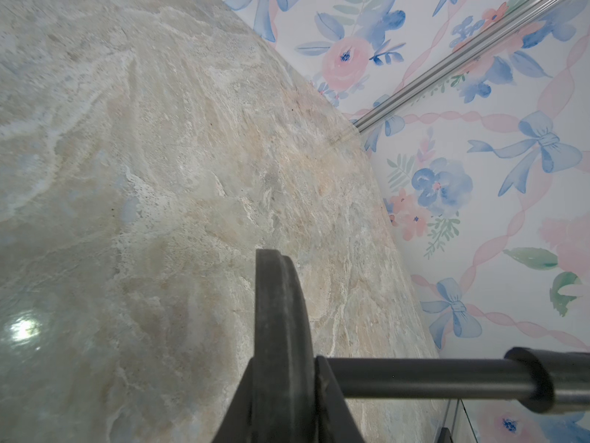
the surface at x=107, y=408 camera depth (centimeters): 12.7
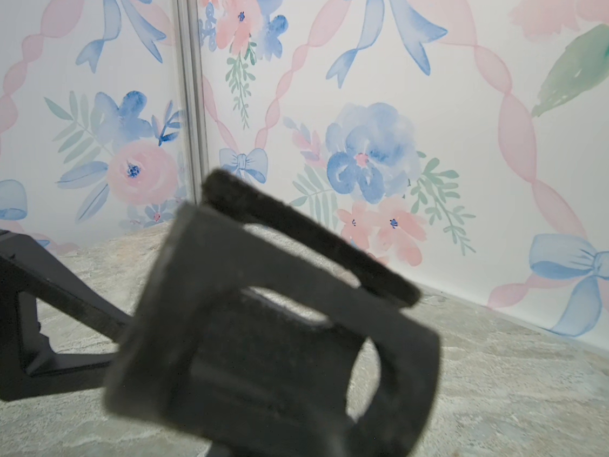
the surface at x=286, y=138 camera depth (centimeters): 62.7
